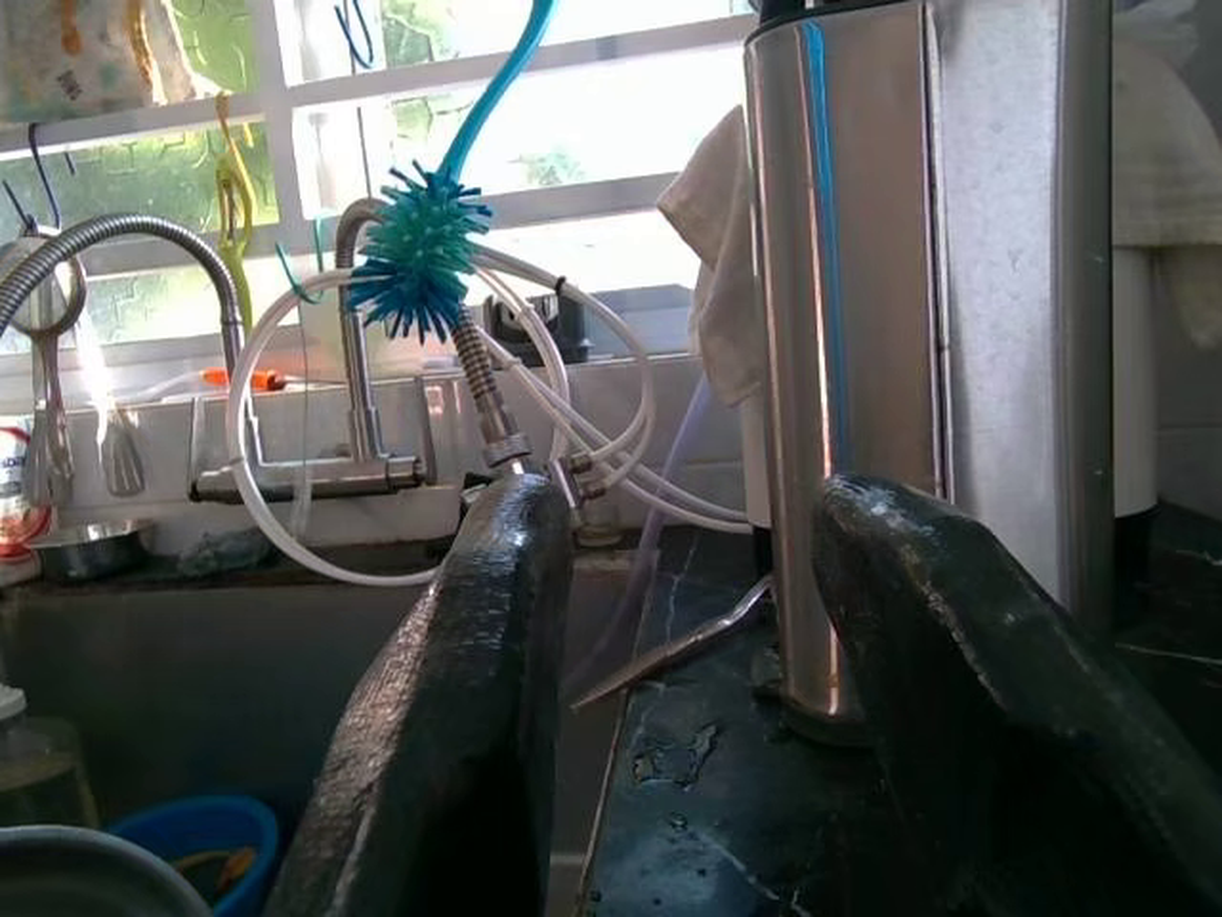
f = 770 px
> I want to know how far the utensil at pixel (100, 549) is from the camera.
Approximately 23.4 inches.
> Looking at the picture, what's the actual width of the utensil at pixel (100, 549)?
Approximately 1.8 inches.
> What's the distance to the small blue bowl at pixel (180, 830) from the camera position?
Approximately 22.7 inches.
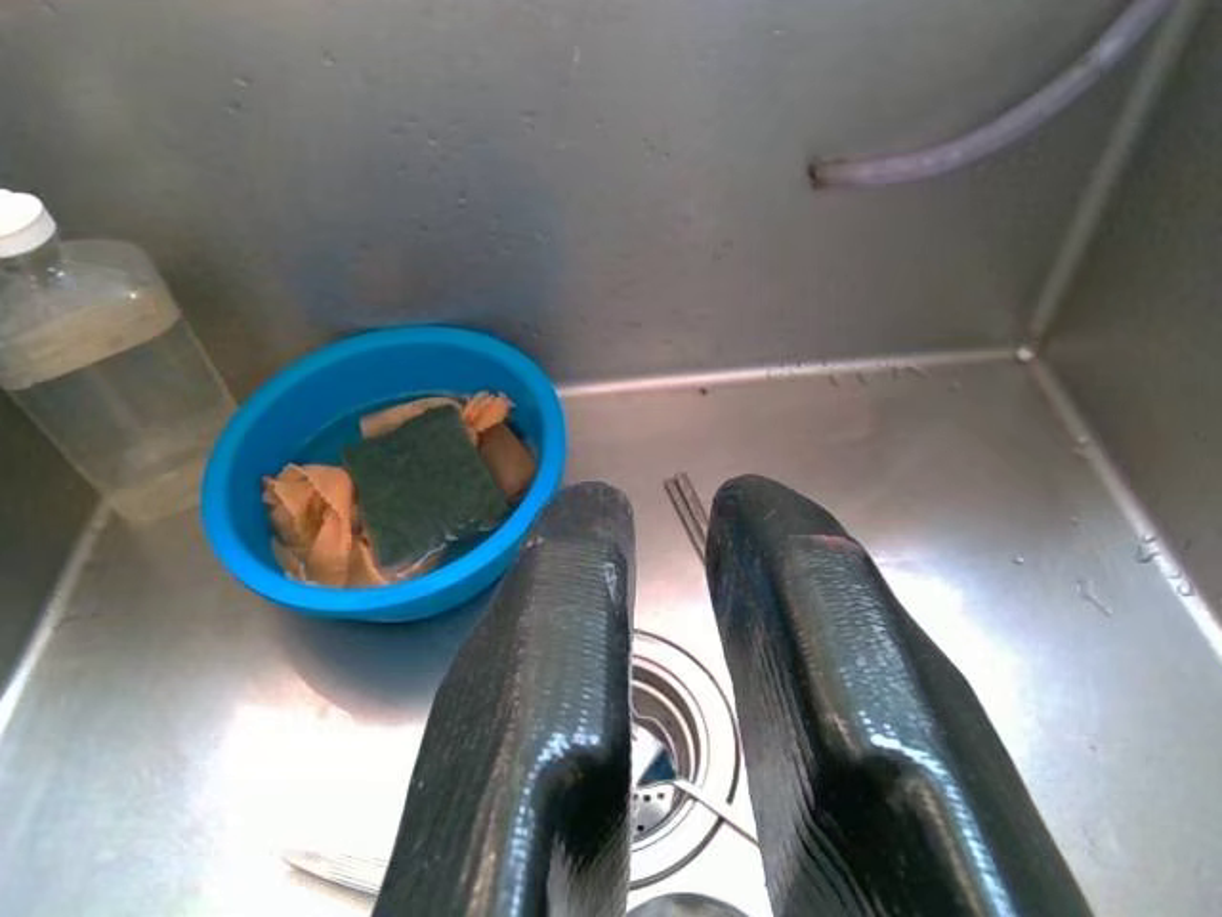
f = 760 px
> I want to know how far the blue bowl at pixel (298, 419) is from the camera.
Approximately 15.2 inches.
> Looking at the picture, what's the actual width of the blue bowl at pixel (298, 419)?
Approximately 6.4 inches.
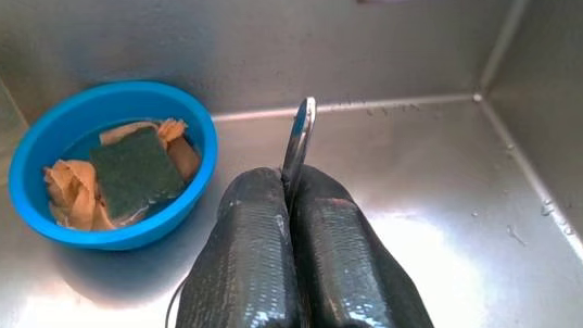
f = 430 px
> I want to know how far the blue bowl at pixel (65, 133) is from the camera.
Approximately 15.1 inches.
